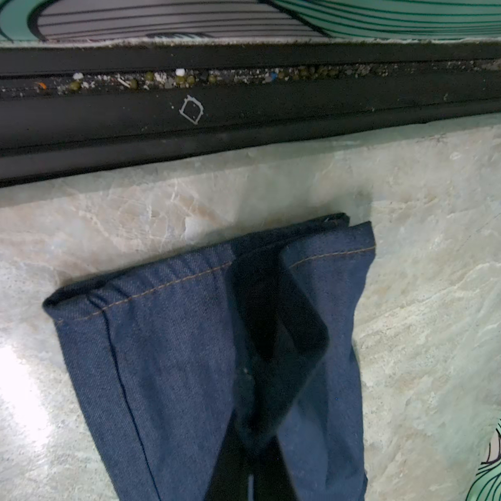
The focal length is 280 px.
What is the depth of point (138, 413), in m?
0.155
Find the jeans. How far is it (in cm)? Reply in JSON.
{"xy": [206, 341], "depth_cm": 15.5}
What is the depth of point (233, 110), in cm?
17.2
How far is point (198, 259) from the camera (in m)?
0.140
